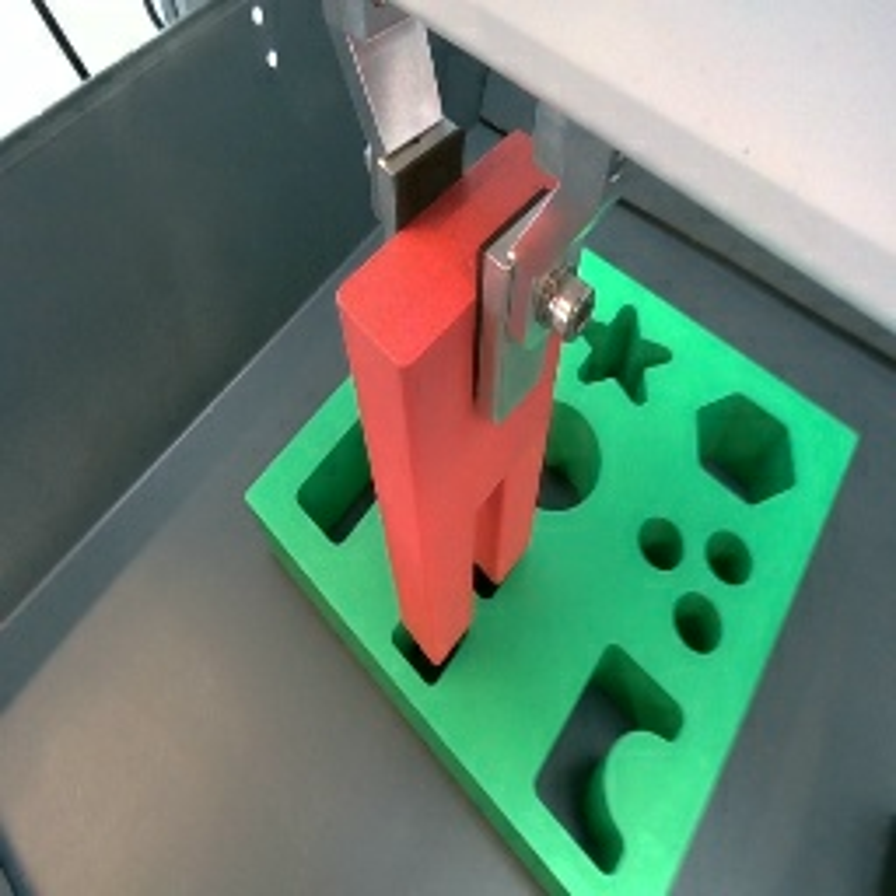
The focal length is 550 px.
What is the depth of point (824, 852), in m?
0.251
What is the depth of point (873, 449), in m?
0.339
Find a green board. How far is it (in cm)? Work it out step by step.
Pixel: (593, 708)
Opposite edges: (410, 716), (799, 395)
Apparent size = sqrt((799 - 410)^2 + (716 - 395)^2) = 504 px
True size ≈ 24.3 cm
Depth = focal length * true size / apparent size = 550 * 24.3 / 504 = 26.5 cm
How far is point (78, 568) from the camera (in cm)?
32.3
